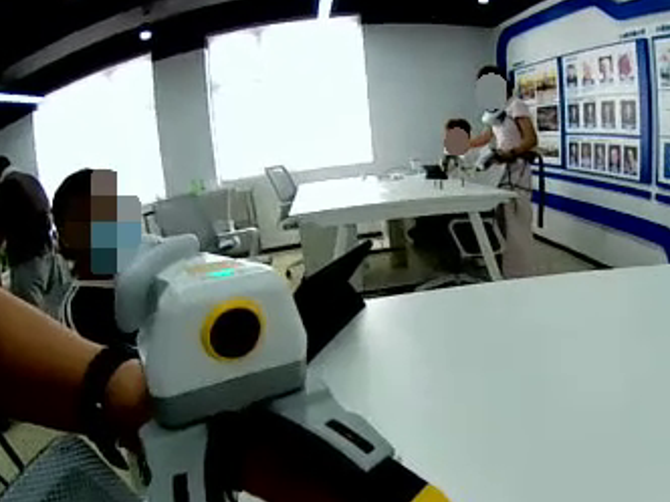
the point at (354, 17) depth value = 4336 millimeters
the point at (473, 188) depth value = 2426 millimeters
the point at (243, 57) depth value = 4353 millimeters
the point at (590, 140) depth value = 3024 millimeters
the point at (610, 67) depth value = 2576 millimeters
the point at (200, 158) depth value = 4569 millimeters
